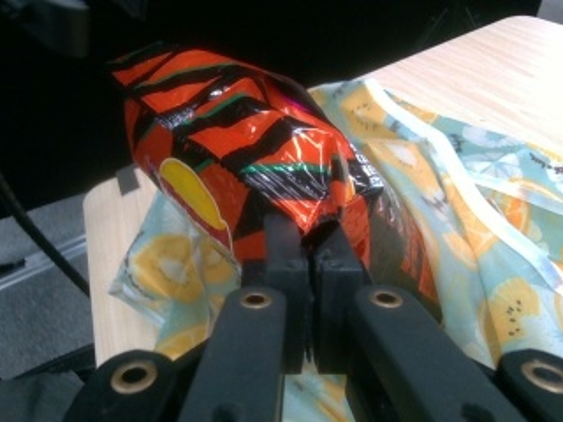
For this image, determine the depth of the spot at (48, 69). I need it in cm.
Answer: Roughly 96.6 centimetres from the viewpoint.
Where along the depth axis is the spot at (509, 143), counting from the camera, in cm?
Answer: Close to 32.3 centimetres.
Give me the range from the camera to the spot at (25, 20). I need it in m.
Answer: About 0.152 metres from the camera.
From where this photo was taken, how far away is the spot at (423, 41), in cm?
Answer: The spot at (423, 41) sits about 130.8 centimetres away.
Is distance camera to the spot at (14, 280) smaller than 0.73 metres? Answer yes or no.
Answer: no
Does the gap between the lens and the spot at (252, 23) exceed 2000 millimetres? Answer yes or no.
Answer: no
